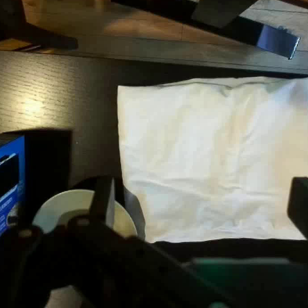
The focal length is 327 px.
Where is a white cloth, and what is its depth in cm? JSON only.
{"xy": [232, 161], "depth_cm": 49.5}
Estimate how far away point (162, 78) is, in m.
0.484
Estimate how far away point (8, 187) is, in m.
0.465
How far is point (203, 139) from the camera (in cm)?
49.3
